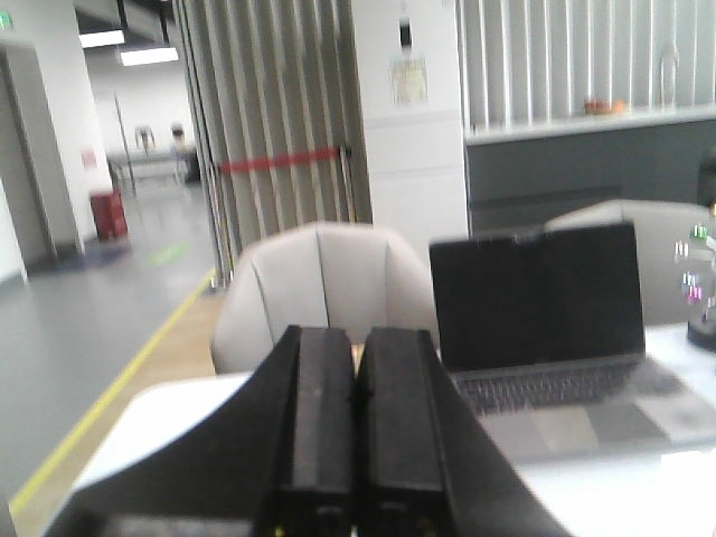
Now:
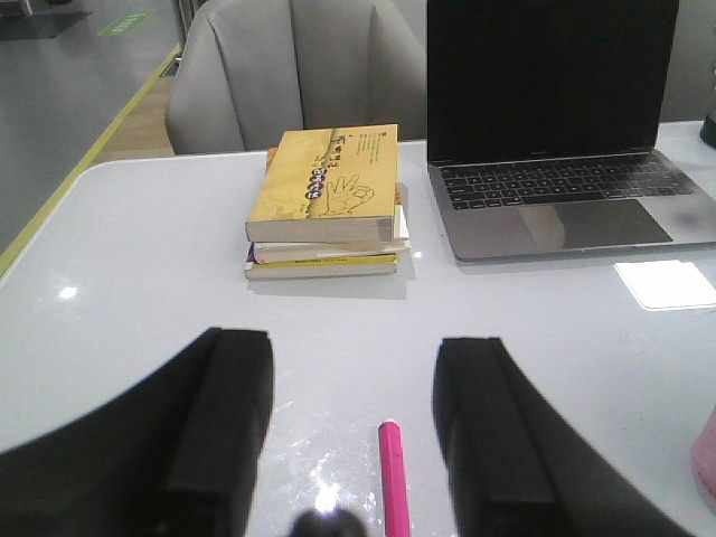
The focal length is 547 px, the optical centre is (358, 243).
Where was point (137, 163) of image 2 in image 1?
[186, 388]
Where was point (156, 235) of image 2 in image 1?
hidden
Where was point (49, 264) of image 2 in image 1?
hidden
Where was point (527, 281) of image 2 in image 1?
[544, 486]
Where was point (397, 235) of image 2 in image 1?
hidden
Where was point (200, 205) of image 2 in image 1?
hidden
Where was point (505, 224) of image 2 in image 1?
[518, 431]
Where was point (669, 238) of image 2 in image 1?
[669, 436]
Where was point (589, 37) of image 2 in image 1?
[566, 266]
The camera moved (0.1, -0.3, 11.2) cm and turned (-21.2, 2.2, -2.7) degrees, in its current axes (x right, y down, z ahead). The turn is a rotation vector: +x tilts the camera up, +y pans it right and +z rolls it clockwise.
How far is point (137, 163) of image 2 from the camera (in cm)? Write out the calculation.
In image 1: (186, 388)
Lens distortion: small
Corrected for the turn = (186, 388) rotated by (21.2, -2.2, 2.7) degrees = (165, 174)
Disparity in x = 165 - 137 = 28 px
Pixels from centre = 165 - 358 = -193 px
Depth = (focal length * move right - pixels from centre * move ahead) / disparity = (547 * 0.1 - (-193) * 11.2) / 28 = (54.7 - (-2161.6)) / 28 = 2216.3 / 28 = 79.2 cm
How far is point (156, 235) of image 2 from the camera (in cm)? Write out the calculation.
In image 1: hidden, so can't triangulate
Depth by eye: about 63.7 cm
